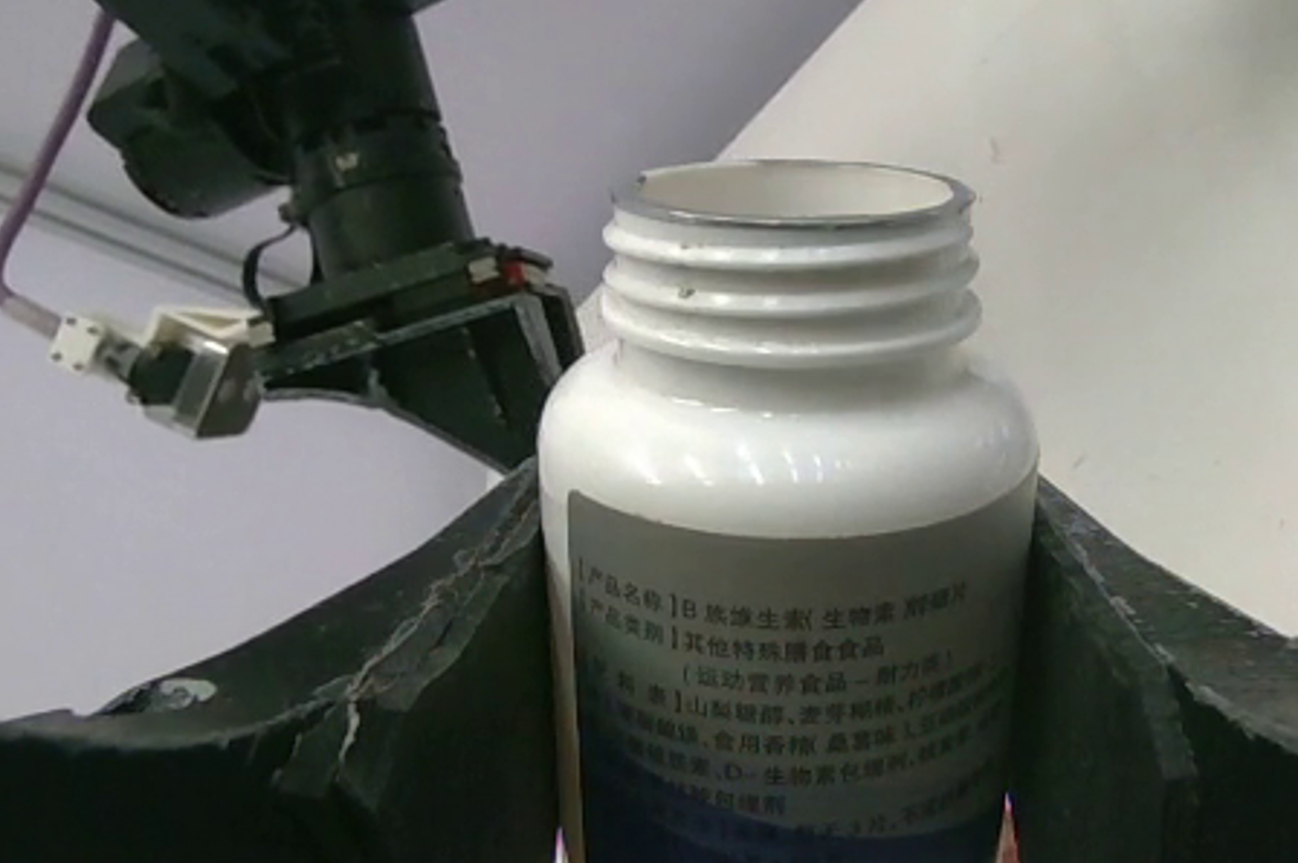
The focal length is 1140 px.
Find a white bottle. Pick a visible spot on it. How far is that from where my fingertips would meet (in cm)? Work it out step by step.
Where the fingertips would meet: at (790, 491), depth ≈ 14.9 cm
White bottle: at (792, 479), depth ≈ 9.5 cm
Ahead = object depth - fingertip depth = 9.5 - 14.9 = -5.4 cm
Right of the fingertips ≈ 0.0 cm
Down from the fingertips ≈ -0.7 cm
Distance = sqrt(ahead^2 + right^2 + down^2) = sqrt((-5.4)^2 + 0.0^2 + (-0.7)^2) = 5.4 cm
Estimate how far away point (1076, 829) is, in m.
0.100
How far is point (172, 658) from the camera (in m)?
0.716
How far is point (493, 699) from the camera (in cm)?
10.2
